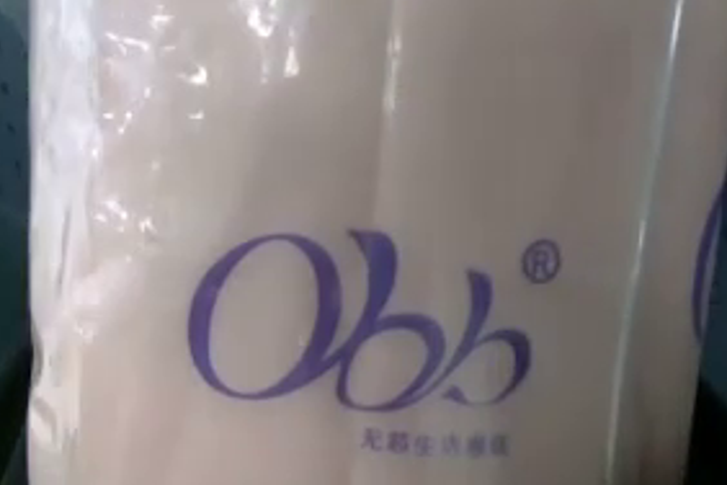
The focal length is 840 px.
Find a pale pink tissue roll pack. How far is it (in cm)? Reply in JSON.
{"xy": [385, 89], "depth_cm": 6.3}
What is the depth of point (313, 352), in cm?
6.8
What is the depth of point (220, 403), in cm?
7.0
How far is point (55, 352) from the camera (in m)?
0.075
